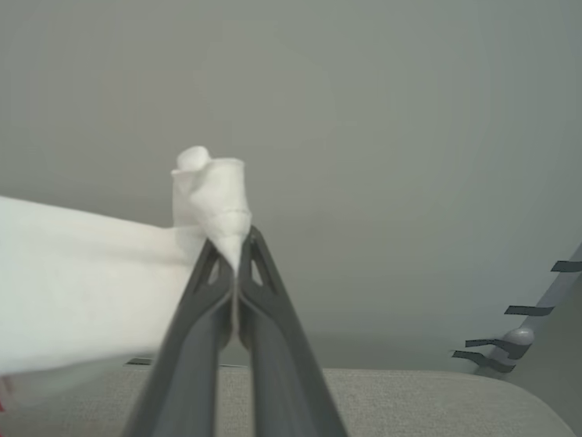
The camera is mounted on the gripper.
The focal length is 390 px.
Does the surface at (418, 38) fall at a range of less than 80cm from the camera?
yes

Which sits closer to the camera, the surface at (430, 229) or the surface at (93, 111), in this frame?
The surface at (93, 111).

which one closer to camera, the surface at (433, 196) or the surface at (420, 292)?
Going with the surface at (433, 196).

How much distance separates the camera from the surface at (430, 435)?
Depth: 39.0cm.

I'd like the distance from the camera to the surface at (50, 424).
Depth: 32.8cm.

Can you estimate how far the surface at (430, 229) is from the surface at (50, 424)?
The distance is about 47.1cm.

